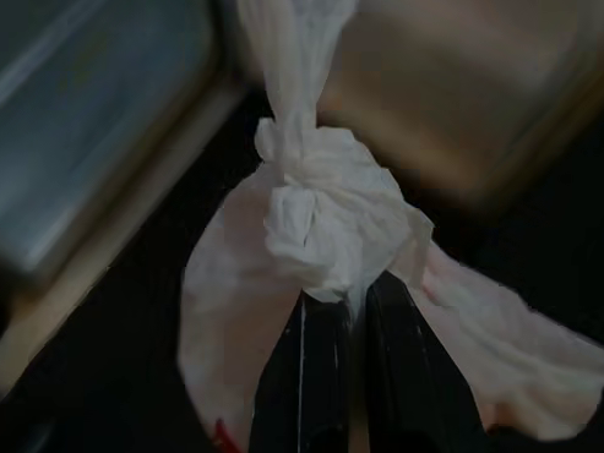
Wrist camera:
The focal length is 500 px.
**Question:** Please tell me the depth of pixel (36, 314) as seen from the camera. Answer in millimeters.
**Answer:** Its depth is about 788mm.

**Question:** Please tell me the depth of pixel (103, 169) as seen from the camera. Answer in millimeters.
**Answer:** Its depth is about 787mm.

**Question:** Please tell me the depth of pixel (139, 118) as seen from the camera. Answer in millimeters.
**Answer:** Its depth is about 814mm.

